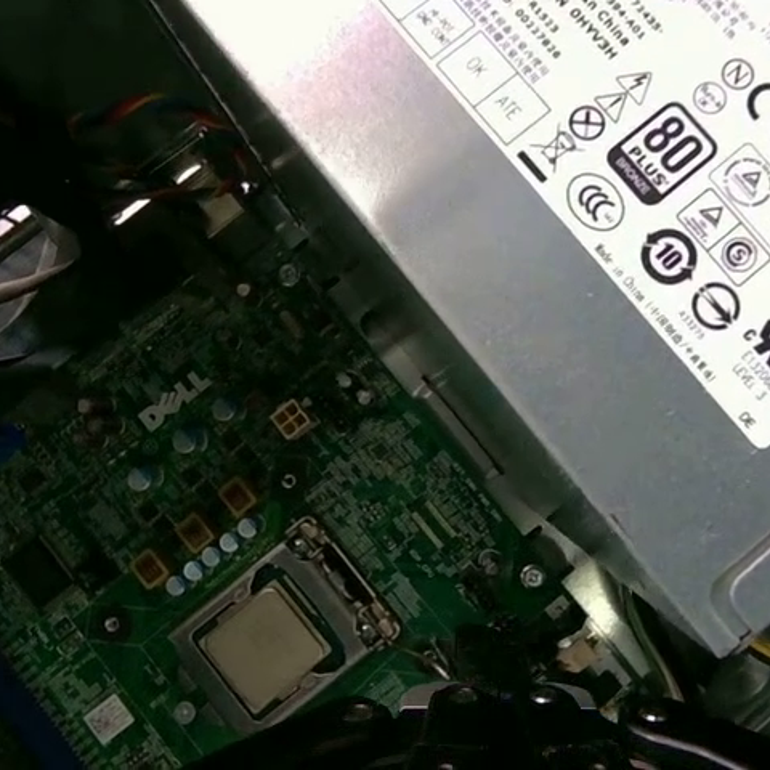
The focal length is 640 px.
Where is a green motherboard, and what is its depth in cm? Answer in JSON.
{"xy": [225, 474], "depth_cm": 21.5}
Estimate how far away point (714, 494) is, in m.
0.075
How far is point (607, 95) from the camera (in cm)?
7.9
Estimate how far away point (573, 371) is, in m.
0.076
